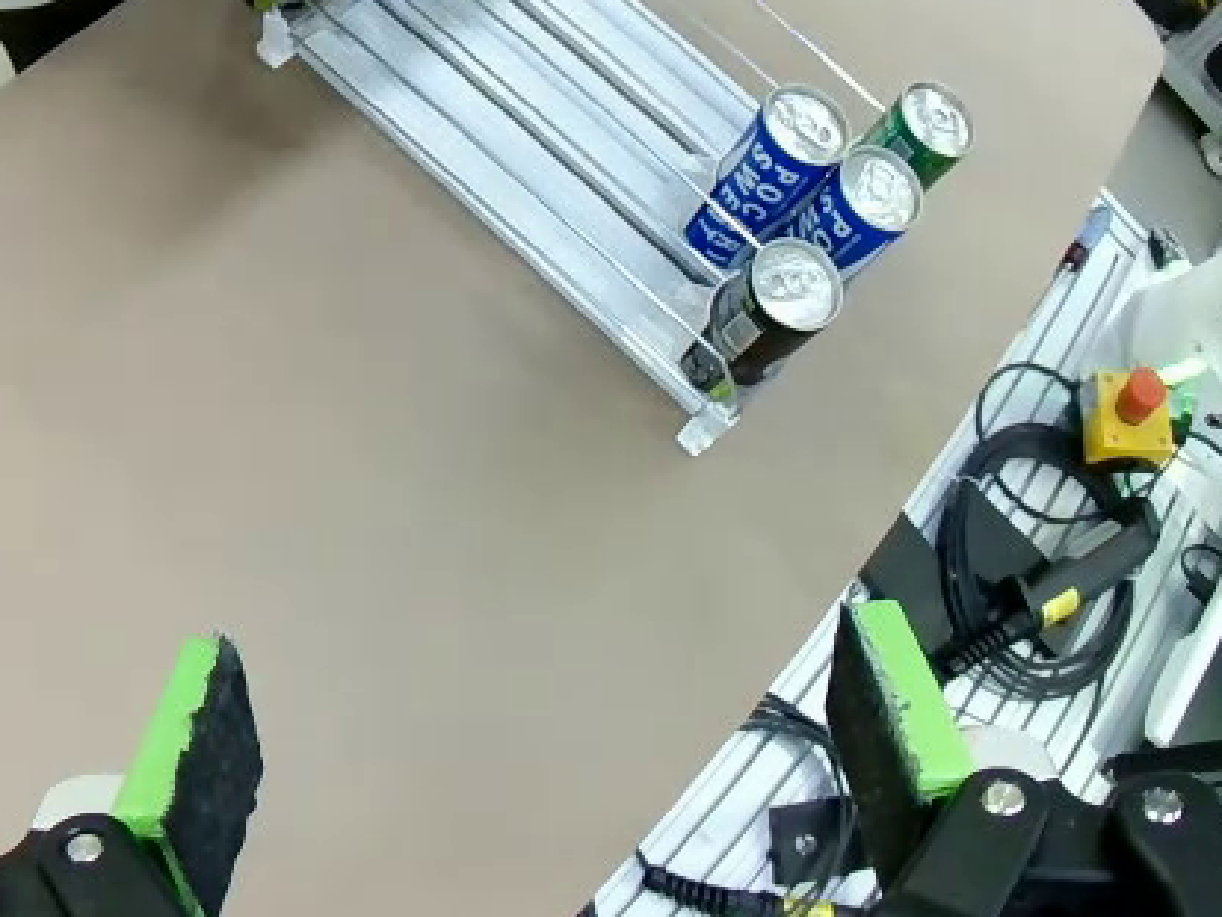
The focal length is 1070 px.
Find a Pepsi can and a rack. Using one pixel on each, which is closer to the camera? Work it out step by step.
Pepsi can: at (791, 143), depth ≈ 54.5 cm
Rack: at (572, 107), depth ≈ 69.4 cm
Depths: 54.5 < 69.4
Closer: Pepsi can
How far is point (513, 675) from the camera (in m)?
0.562
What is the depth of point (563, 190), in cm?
66.8
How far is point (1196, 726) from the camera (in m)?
0.693
